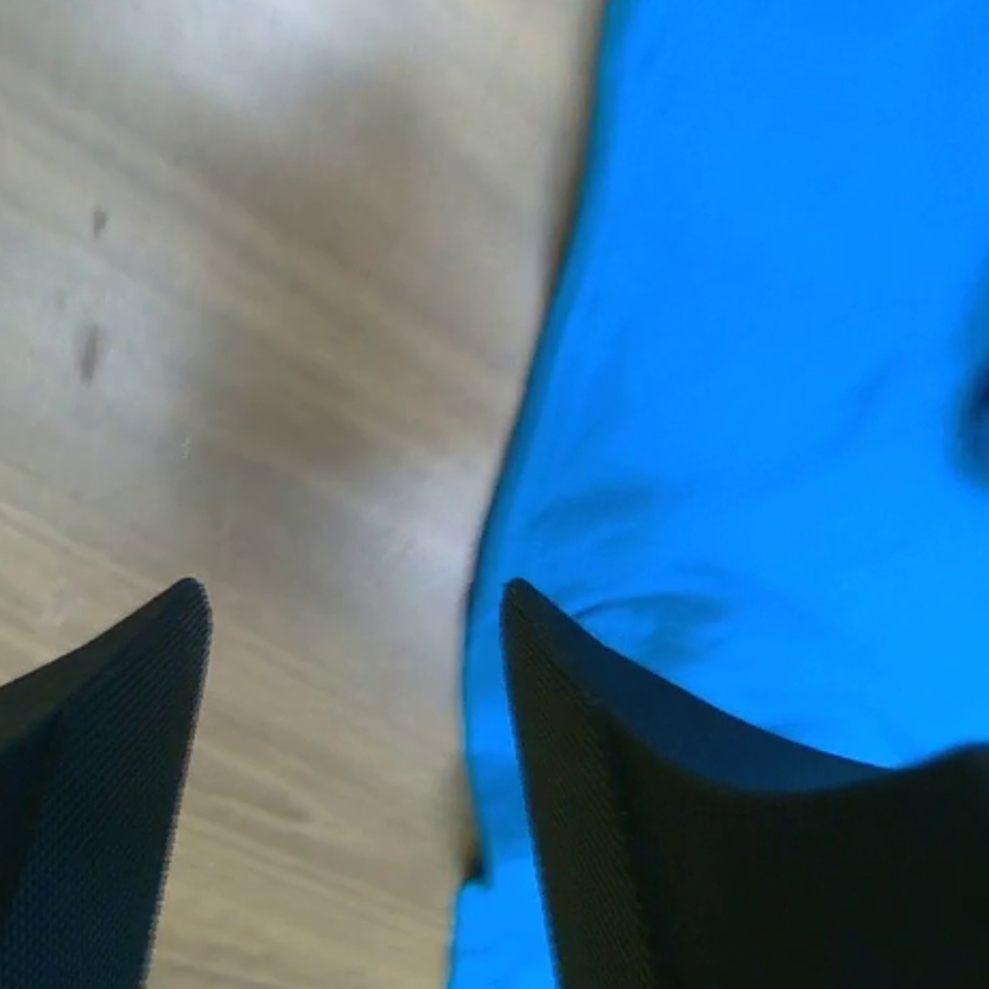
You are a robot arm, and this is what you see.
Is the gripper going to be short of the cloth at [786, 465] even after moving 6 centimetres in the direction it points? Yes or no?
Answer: no
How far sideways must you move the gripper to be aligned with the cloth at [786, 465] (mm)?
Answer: right: 97 millimetres
